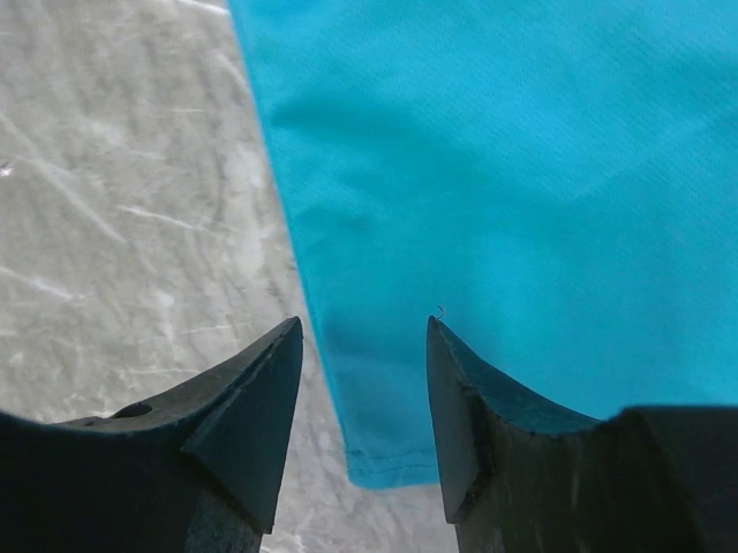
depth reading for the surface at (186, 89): 15.6 centimetres
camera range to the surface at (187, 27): 14.9 centimetres
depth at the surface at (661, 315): 15.8 centimetres
